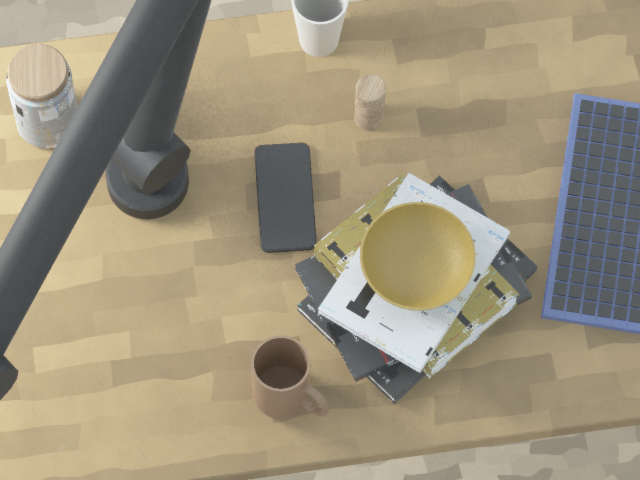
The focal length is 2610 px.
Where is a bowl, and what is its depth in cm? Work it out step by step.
Position in the image: (417, 256)
Edge pixels: (360, 256), (475, 256)
Size in pixels = 475 − 360 = 115 px
Physical size ≈ 13.6 cm
Depth = focal length × physical size ÷ size in pixels = 2610 × 13.6 ÷ 115 = 308.7 cm
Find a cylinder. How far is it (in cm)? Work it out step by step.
Position in the image: (370, 102)
Edge pixels: (355, 101), (384, 103)
Size in pixels = √((384 − 355)² + (103 − 101)²) = 29 px
Physical size ≈ 3.6 cm
Depth = focal length × physical size ÷ size in pixels = 2610 × 3.6 ÷ 29 = 324.0 cm
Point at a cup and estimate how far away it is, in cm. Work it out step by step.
Position in the image: (319, 24)
Edge pixels: (297, 28), (341, 28)
Size in pixels = 341 − 297 = 44 px
Physical size ≈ 5.4 cm
Depth = focal length × physical size ÷ size in pixels = 2610 × 5.4 ÷ 44 = 320.3 cm
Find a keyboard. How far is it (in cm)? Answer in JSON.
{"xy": [598, 219], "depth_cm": 319.7}
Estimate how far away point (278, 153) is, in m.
3.23
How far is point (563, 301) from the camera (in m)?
3.16
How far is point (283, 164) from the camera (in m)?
3.23
